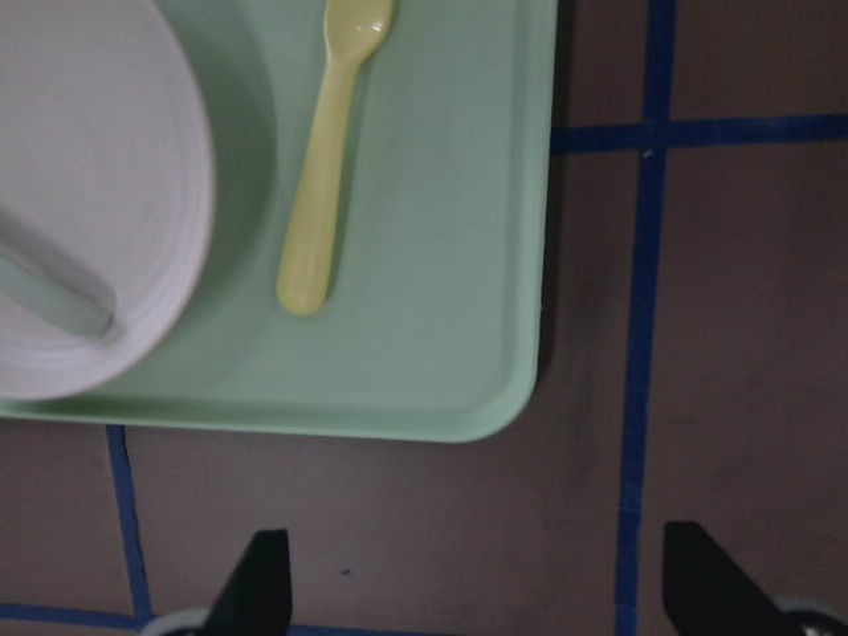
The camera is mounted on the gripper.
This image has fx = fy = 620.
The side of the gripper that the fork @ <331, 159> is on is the left.
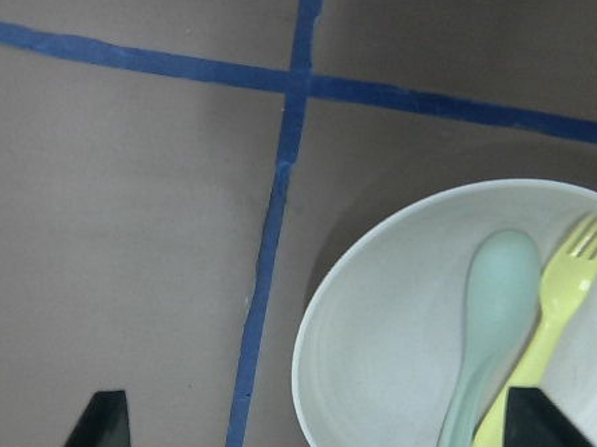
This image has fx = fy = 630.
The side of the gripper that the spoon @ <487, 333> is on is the right.
